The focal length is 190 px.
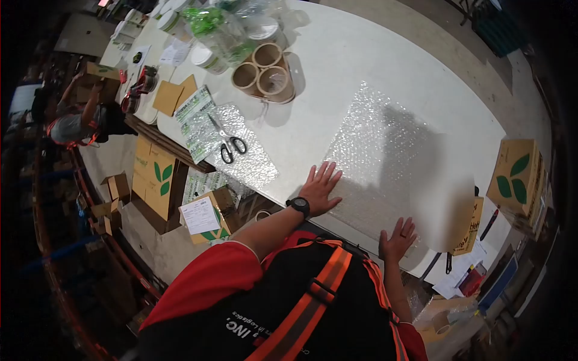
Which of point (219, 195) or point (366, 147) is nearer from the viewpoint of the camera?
point (366, 147)

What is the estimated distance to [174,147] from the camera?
2.356 ft

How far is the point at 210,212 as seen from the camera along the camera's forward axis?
755mm

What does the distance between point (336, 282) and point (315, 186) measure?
0.32 metres

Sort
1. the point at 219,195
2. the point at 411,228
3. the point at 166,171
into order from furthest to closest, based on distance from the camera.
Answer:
1. the point at 166,171
2. the point at 219,195
3. the point at 411,228

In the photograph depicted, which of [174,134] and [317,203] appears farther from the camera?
[174,134]

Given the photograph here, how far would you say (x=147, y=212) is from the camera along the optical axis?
1130 mm

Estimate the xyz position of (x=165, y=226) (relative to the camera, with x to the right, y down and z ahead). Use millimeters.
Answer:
(-868, 315, 1112)

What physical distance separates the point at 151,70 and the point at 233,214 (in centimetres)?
87.1

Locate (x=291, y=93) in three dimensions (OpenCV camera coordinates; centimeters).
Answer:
(1.9, -26.4, 50.0)

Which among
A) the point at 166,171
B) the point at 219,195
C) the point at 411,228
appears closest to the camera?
the point at 411,228

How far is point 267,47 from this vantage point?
0.43 metres

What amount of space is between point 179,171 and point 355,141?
88.2 centimetres

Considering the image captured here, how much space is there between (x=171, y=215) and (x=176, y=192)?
0.18 metres

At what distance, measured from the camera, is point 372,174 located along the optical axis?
0.51 metres

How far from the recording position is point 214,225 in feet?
2.48

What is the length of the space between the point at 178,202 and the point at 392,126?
115.6 cm

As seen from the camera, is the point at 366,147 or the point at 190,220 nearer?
the point at 366,147

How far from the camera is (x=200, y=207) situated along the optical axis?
2.530ft

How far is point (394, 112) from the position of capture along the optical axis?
46.8 centimetres

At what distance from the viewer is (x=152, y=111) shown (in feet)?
2.30

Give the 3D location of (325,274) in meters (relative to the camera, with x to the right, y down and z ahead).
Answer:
(0.064, 0.144, 0.259)

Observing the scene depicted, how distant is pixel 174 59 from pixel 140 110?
343 millimetres
